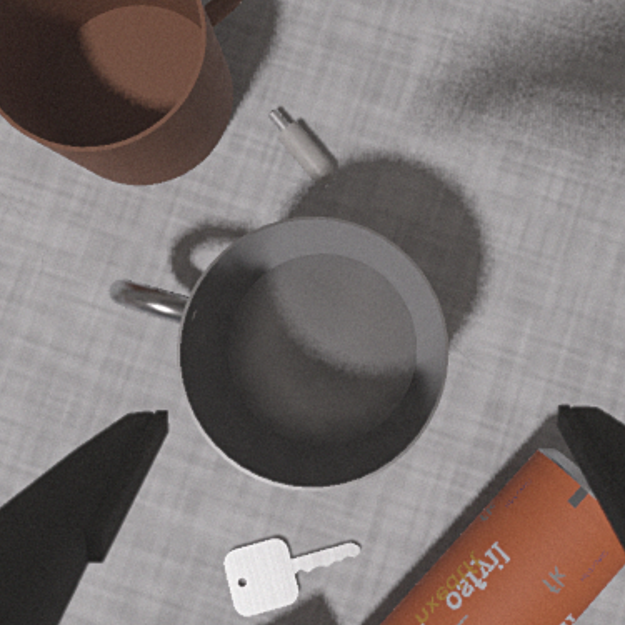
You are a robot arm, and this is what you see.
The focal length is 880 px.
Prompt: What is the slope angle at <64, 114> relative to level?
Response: 0 degrees.

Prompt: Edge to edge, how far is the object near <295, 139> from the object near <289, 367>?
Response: 2.8 cm.

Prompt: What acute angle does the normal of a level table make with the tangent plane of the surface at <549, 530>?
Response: 68 degrees.

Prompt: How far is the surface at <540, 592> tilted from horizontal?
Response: 5 degrees.

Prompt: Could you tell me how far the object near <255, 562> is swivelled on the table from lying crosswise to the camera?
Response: 15 degrees.

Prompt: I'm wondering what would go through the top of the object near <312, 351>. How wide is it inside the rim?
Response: 9.0 cm.

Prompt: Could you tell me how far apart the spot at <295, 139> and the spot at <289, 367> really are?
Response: 10.1 cm.

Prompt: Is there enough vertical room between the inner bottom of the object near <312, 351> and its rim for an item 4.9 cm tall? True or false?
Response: True.

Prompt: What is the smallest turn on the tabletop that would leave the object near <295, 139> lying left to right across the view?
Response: 50 degrees.

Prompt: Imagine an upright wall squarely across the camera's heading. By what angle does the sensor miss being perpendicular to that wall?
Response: 3 degrees.

